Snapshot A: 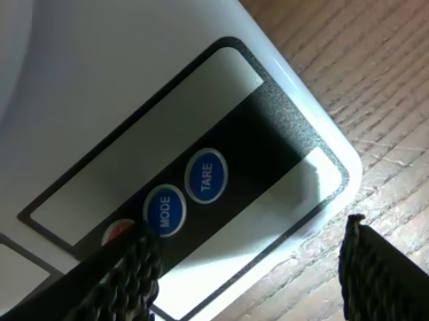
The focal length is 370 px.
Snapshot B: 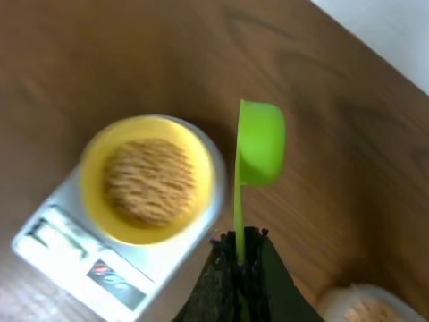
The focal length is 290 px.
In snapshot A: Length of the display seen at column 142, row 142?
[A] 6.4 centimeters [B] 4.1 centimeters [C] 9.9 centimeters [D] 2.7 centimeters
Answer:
[A] 6.4 centimeters
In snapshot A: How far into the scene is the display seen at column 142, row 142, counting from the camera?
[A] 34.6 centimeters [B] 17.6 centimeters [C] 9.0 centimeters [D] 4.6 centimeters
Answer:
[C] 9.0 centimeters
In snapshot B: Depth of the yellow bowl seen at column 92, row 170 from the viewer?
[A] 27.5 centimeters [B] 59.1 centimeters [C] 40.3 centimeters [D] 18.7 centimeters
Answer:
[A] 27.5 centimeters
